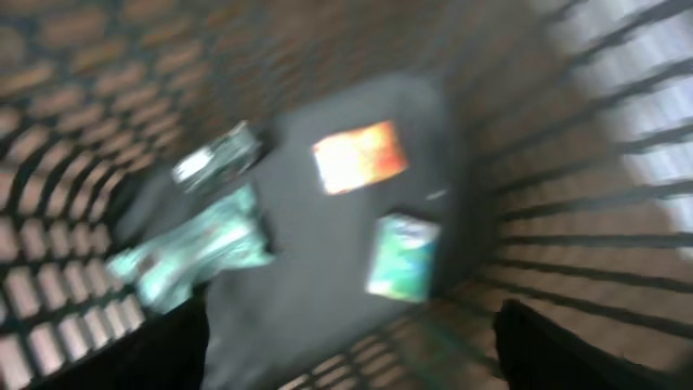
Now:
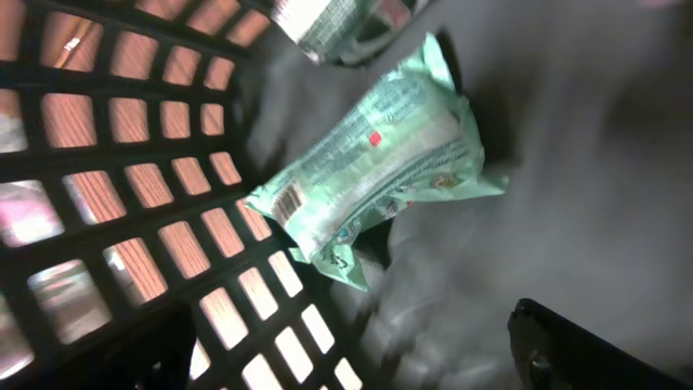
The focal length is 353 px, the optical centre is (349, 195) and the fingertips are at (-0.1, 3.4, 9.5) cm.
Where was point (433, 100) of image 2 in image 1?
[239, 217]
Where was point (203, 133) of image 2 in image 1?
[89, 215]
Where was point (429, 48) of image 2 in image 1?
[241, 193]
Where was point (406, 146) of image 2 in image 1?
[225, 237]
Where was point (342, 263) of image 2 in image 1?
[178, 299]
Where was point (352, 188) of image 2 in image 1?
[192, 257]
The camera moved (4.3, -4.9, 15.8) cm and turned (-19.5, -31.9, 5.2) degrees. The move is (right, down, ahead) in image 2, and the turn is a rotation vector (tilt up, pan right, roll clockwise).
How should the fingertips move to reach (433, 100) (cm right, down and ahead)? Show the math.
Match in image 1: (239, 217)
Lens distortion: small
Corrected for the turn = (239, 217) rotated by (19.5, 31.9, -5.2) degrees = (439, 92)
Disparity in y = 92 − 100 = -8 px, too small to triangulate
Depth by eye ≈ 14.7 cm
Right of the camera = (x − centre x) × depth ÷ focal length = (433 − 349) × 14.7 ÷ 353 = 3.5 cm
Down from the camera = (y − centre y) × depth ÷ focal length = (100 − 195) × 14.7 ÷ 353 = -4.0 cm
Offset = (right, down, depth) − fingertips = (3.5, -4.0, 14.7) − (-0.1, 3.4, 9.5) = (3.6, -7.4, 5.2) cm
Between the fingers? no
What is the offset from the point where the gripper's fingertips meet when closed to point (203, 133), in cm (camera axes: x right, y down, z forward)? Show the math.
Match in image 1: (89, 215)
Lens distortion: small
Corrected for the turn = (89, 215) rotated by (19.5, 31.9, -5.2) degrees = (316, 109)
Disparity in x = 316 − 203 = 113 px
Pixels from centre = 316 − 349 = -33 px
Depth = (focal length × move right − pixels from centre × move ahead) ÷ disparity = (353 × 4.3 − (-33) × 15.8) ÷ 113 = (1517.9 − (-521.4)) ÷ 113 = 2039.3 ÷ 113 = 18.0 cm
Right of the camera = (x − centre x) × depth ÷ focal length = (203 − 349) × 18.0 ÷ 353 = -7.4 cm
Down from the camera = (y − centre y) × depth ÷ focal length = (133 − 195) × 18.0 ÷ 353 = -3.2 cm
Offset = (right, down, depth) − fingertips = (-7.4, -3.2, 18.0) − (-0.1, 3.4, 9.5) = (-7.3, -6.6, 8.5) cm
Between the fingers? no
